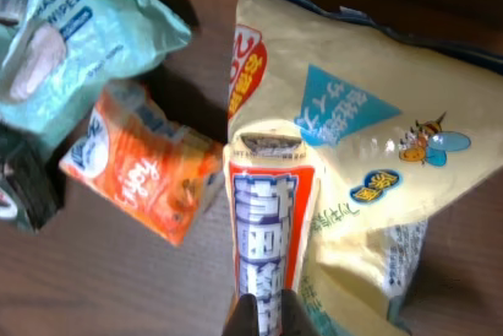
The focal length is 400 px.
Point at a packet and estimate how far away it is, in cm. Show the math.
Pixel: (143, 160)
Edges: (91, 121), (210, 200)
Size in the image = sqrt((210 - 91)^2 + (200 - 121)^2) = 143 px
Actual size: about 6.7 cm
Depth = focal length * actual size / size in the image = 400 * 6.7 / 143 = 18.7 cm
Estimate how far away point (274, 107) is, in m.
0.126
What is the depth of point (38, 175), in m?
0.207
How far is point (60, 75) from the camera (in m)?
0.174
